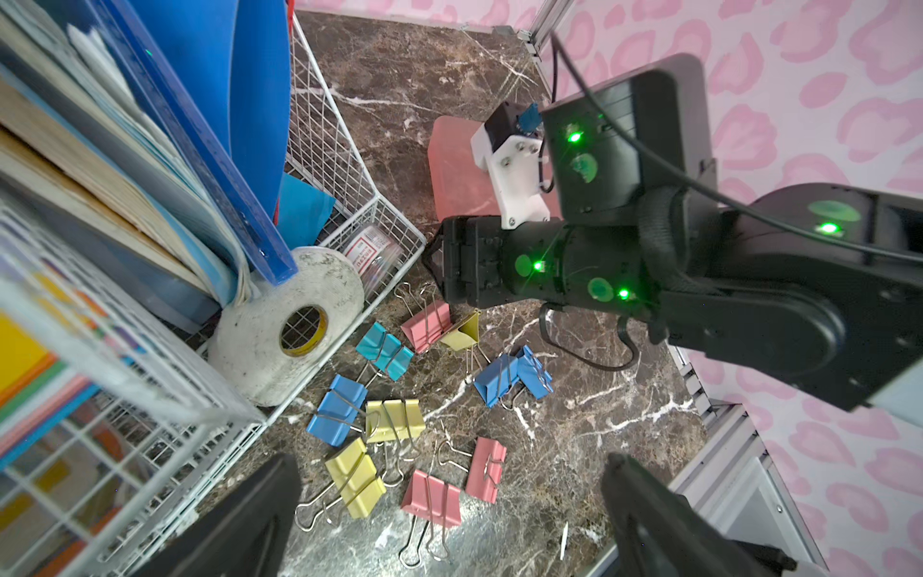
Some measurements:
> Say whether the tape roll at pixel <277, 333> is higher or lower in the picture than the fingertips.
The tape roll at pixel <277, 333> is higher in the picture.
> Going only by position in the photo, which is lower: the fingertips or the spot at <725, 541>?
In the photo, the spot at <725, 541> appears lower than the fingertips.
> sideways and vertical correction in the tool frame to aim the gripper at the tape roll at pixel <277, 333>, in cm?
It's 12.2cm to the left and 4.2cm down in the gripper's frame.
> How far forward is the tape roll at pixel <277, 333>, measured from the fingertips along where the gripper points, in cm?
About 12.8cm along the axis.
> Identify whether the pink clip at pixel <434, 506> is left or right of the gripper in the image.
From what I can see, left.
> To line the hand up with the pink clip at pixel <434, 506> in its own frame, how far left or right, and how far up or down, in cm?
The sideways and vertical offset from the gripper's axis to the pink clip at pixel <434, 506> is 1.5cm to the left and 20.9cm down.
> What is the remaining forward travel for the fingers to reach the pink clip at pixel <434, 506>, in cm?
It's 11.5cm.
